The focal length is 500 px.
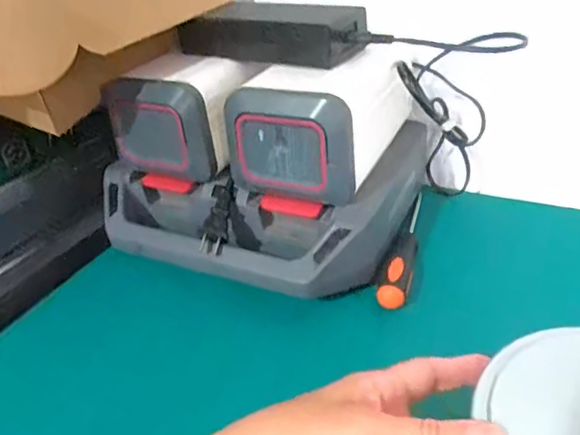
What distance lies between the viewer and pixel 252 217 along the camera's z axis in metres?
0.46

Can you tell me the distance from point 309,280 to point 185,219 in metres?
0.16

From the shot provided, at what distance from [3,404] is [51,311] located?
0.282 feet

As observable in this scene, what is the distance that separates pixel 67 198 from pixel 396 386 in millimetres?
452

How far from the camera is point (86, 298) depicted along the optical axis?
47.3 centimetres

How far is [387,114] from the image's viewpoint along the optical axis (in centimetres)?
49.7

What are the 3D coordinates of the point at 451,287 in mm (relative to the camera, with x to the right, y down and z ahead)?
(141, 61, 440)

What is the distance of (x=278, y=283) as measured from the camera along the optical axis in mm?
408

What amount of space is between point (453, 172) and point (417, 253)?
148 millimetres

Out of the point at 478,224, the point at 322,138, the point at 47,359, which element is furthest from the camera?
the point at 478,224

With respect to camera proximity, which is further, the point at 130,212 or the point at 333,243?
the point at 130,212

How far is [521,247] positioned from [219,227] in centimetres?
29.2

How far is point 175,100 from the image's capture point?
436 mm

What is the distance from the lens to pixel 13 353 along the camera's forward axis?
0.43 metres

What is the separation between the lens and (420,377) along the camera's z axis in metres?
0.26

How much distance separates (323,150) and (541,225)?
0.902 feet

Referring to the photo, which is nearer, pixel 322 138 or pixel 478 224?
pixel 322 138

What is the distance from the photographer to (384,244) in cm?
44.3

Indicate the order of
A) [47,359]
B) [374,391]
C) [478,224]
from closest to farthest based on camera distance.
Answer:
[374,391] → [47,359] → [478,224]

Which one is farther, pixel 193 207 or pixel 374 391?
pixel 193 207

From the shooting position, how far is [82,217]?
1.937 ft

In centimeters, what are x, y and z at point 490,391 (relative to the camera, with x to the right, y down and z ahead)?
(8.9, 7.8, 22.4)

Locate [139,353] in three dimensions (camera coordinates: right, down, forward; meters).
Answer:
(-0.147, 0.132, 0.491)
